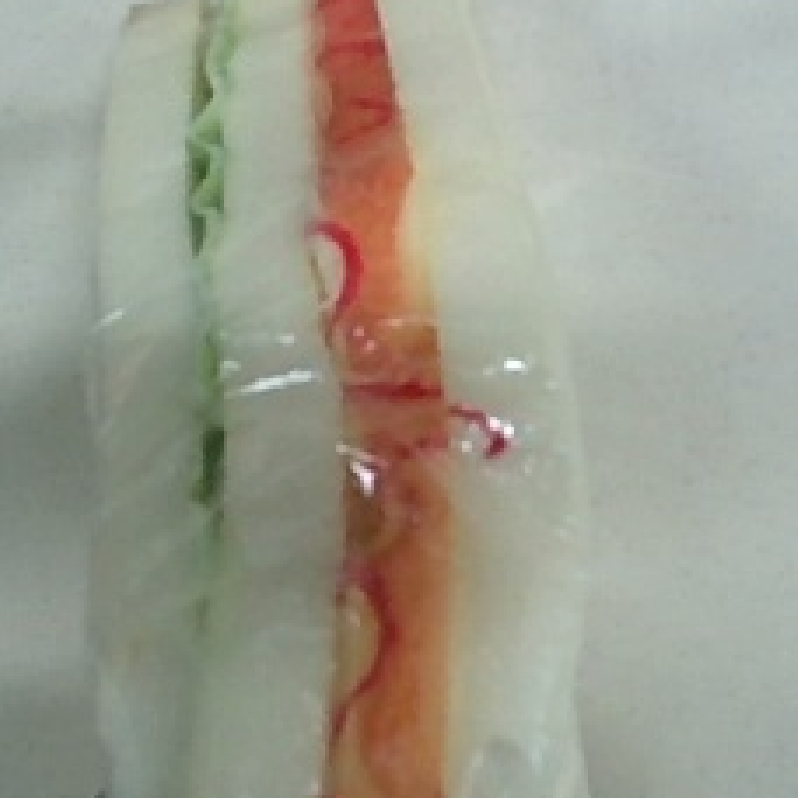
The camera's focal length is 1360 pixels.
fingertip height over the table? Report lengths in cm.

4.4 cm

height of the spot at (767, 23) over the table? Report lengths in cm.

0.0 cm

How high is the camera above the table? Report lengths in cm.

20.3 cm

